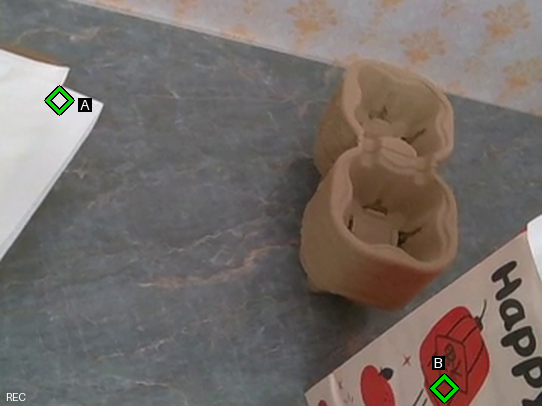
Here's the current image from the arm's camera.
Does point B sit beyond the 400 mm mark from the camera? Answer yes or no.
No

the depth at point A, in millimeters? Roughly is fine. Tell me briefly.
Approximately 460 mm.

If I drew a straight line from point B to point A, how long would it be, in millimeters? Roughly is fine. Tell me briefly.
Somewhere around 346 mm.

